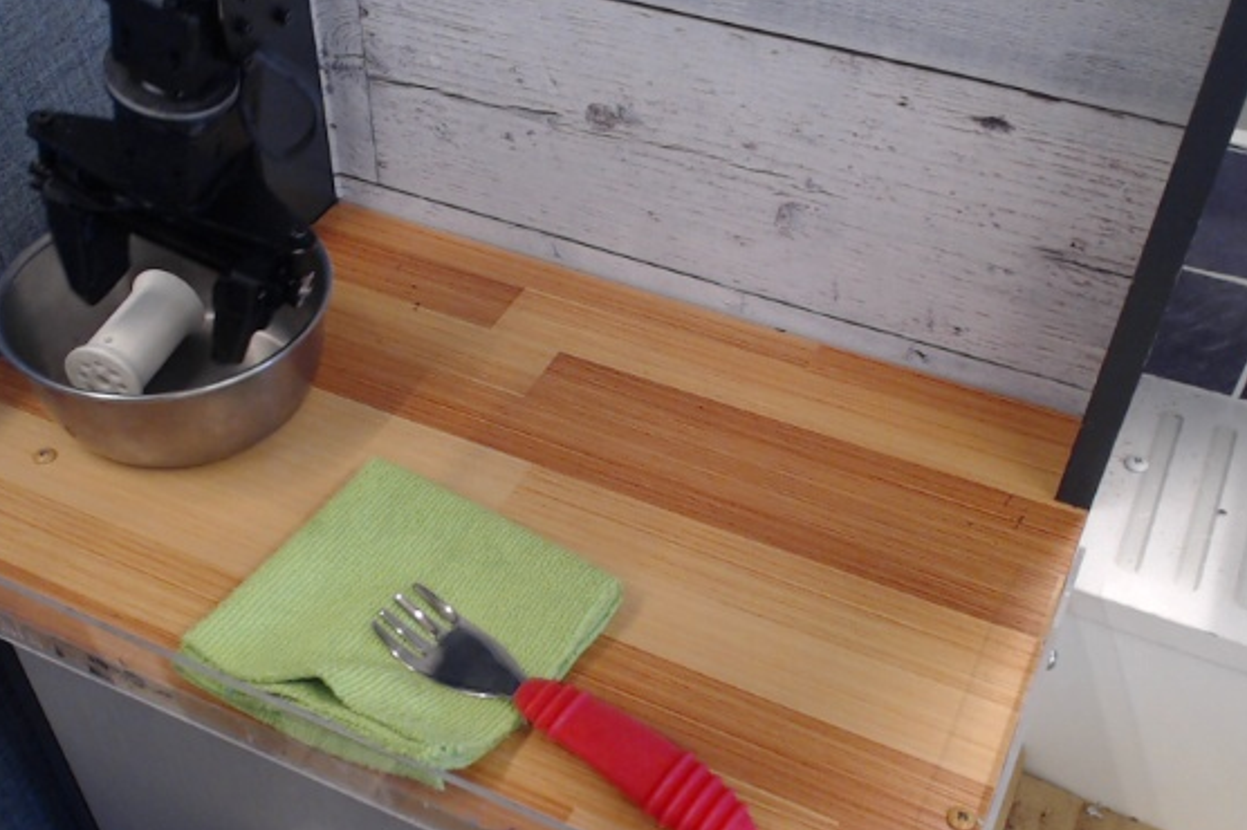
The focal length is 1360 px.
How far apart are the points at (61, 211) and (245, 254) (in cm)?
6.4
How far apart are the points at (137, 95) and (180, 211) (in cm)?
4.6
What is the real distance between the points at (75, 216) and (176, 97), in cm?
7.5
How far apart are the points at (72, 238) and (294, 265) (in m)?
0.079
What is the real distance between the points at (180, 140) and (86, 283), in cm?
9.2
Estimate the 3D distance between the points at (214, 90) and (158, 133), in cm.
2.3
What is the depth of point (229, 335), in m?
0.477
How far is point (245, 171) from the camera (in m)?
0.461
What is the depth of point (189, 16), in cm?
38.2
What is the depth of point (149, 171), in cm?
43.4
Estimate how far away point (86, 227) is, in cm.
46.6
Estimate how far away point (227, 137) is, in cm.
44.2
